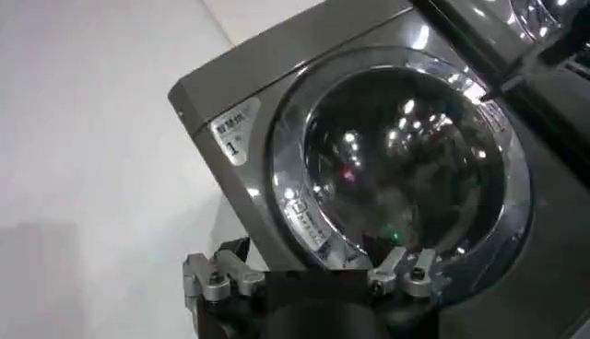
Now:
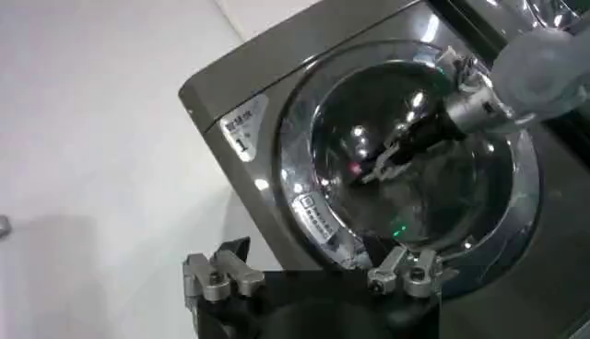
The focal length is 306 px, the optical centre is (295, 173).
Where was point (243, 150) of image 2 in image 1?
[234, 154]
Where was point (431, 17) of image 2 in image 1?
[422, 25]
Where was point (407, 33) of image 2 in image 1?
[399, 40]
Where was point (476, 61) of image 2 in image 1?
[466, 69]
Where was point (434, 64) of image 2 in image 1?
[425, 71]
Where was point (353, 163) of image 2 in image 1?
[345, 169]
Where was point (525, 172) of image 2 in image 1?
[516, 180]
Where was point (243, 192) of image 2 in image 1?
[234, 198]
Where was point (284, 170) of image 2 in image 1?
[276, 175]
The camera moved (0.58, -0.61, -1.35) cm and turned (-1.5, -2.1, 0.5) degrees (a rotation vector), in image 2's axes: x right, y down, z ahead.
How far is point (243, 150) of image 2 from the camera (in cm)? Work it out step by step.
Match in image 1: (234, 154)
Lens distortion: small
Corrected for the turn = (234, 154) rotated by (1.5, 2.1, -0.5) degrees = (245, 147)
Disparity in y = 147 - 150 = -3 px, too small to triangulate
Depth by eye ≈ 66.0 cm
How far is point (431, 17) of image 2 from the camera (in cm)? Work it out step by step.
Match in image 1: (422, 25)
Lens distortion: small
Corrected for the turn = (422, 25) rotated by (1.5, 2.1, -0.5) degrees = (436, 11)
Disparity in y = 11 - 17 = -6 px, too small to triangulate
Depth by eye ≈ 76.4 cm
